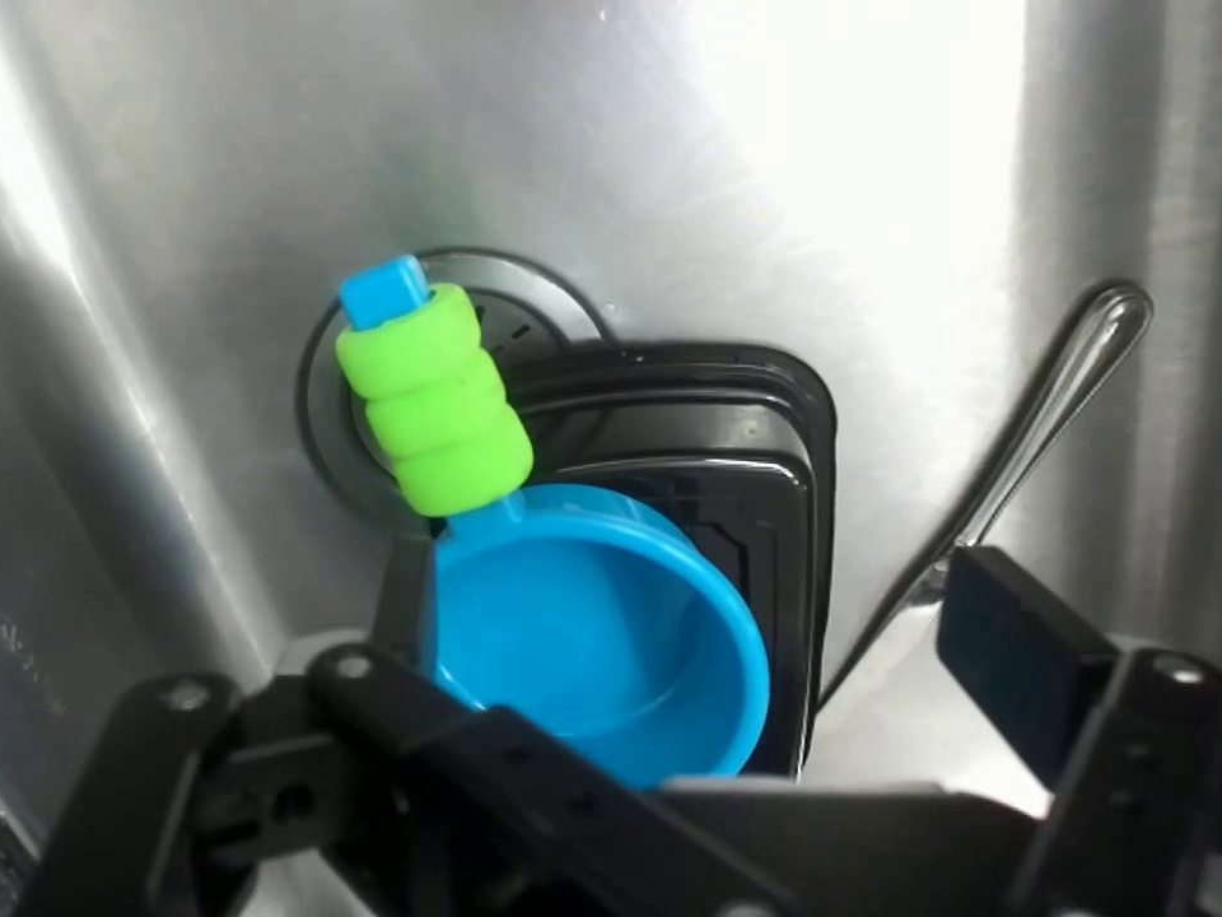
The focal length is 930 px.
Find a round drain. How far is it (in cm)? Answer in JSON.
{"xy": [530, 311], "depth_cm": 31.7}
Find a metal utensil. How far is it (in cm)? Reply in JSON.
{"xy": [1055, 381], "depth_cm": 32.6}
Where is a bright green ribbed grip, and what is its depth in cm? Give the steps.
Location: (441, 415)
Edges: (398, 318), (486, 504)
Apparent span = sqrt((486 - 398)^2 + (504 - 318)^2) = 206 px
True span ≈ 5.2 cm
Depth = focal length * true span / apparent span = 930 * 5.2 / 206 = 23.5 cm
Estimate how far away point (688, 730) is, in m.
0.286
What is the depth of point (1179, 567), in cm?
35.8
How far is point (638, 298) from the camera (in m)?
0.316
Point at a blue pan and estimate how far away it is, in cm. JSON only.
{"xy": [587, 636], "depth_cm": 29.8}
